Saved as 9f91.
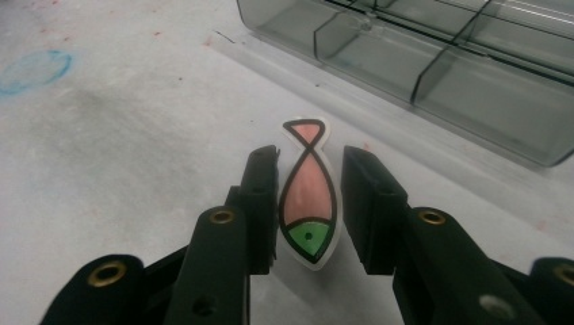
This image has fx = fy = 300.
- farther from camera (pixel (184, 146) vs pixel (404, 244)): pixel (184, 146)
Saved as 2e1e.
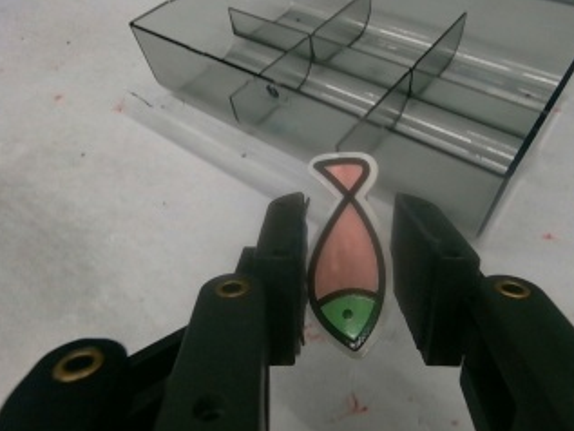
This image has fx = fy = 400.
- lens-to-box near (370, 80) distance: 21.1 centimeters
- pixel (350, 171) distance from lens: 10.9 centimeters
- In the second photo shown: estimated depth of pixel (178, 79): 20.0 centimeters
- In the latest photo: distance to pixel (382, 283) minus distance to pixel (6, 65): -18.3 centimeters
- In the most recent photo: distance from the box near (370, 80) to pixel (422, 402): 16.0 centimeters
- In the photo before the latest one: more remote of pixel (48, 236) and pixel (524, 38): pixel (524, 38)
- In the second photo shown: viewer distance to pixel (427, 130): 18.4 centimeters
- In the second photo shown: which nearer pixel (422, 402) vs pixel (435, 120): pixel (422, 402)
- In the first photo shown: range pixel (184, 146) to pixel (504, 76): 17.2 centimeters
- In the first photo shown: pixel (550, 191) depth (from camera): 12.0 centimeters
